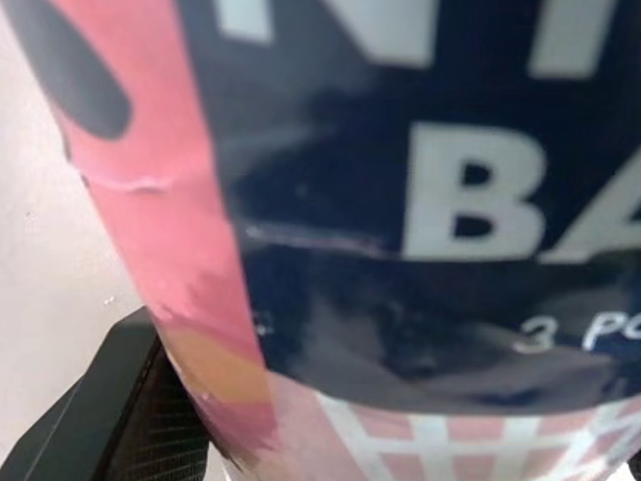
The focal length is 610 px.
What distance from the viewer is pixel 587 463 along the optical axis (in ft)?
0.198

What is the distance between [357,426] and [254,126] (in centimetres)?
2.9

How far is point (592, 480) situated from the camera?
0.065m

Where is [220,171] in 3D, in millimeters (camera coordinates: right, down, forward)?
(-8, -5, 49)

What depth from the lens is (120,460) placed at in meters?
0.062

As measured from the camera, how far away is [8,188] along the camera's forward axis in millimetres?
137

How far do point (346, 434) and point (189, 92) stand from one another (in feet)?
0.110

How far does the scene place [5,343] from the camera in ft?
0.429

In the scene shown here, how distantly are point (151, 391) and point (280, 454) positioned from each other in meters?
0.016

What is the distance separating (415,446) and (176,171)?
33 millimetres

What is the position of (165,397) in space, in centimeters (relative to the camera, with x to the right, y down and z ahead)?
(-1.7, 1.8, 7.0)

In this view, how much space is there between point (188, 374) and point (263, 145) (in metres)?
0.029

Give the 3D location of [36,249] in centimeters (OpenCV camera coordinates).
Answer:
(-6.0, 0.2, 13.3)

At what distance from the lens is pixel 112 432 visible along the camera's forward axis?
0.204ft

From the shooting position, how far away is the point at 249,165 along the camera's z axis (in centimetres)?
4.7

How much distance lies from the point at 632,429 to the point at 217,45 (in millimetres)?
53

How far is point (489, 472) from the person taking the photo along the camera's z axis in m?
0.058

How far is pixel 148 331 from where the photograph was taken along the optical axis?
7.2cm
